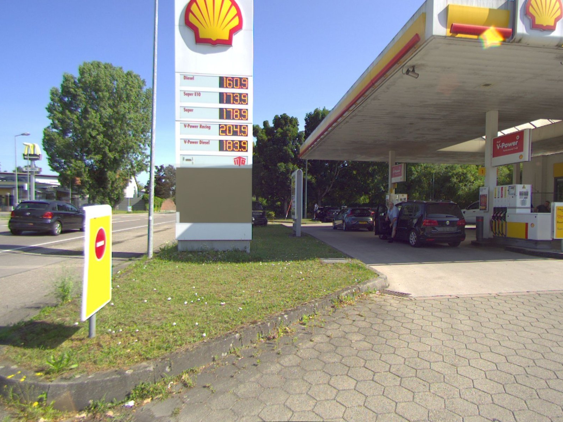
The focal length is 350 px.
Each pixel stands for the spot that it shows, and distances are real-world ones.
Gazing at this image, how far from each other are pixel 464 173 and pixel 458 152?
31.7 feet

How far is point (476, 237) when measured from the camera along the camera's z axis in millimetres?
12259

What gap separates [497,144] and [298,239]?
25.4ft

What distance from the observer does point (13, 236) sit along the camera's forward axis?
12161mm

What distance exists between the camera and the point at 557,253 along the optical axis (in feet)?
29.0

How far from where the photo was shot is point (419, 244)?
35.1 feet

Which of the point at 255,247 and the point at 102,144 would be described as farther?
the point at 102,144

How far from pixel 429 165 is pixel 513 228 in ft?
86.8

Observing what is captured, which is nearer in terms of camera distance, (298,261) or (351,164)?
(298,261)

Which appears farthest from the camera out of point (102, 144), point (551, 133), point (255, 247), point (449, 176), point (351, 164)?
point (102, 144)

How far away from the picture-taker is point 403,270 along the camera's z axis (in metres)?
7.09

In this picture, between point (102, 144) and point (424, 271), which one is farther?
point (102, 144)

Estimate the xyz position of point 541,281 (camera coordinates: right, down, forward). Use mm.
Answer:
(4544, 1185, 5837)

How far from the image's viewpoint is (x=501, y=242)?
36.7 ft

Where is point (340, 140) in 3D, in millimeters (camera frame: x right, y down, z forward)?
(3367, -3887, 19739)

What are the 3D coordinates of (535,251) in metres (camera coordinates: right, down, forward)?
(6.92, 1.06, 9.12)

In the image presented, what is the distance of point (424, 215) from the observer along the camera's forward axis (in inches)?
445

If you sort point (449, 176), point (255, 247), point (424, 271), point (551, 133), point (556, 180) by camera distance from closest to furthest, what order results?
1. point (424, 271)
2. point (255, 247)
3. point (551, 133)
4. point (556, 180)
5. point (449, 176)

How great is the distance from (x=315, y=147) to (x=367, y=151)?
13.3 ft

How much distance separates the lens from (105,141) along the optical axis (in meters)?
59.4

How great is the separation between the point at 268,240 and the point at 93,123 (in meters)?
57.6

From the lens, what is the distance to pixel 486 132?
12376mm

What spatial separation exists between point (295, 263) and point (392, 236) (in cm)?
744
